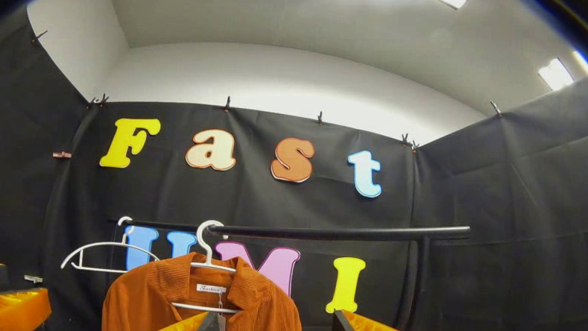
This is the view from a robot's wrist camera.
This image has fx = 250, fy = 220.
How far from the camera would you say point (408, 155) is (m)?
1.54m
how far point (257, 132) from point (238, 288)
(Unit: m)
1.03m
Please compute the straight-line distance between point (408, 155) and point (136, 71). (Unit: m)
2.24m
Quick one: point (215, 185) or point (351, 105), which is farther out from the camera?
Point (351, 105)
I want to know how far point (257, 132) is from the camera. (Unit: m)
1.30m
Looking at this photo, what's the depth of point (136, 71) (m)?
1.55m
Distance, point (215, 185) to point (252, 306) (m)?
0.77m
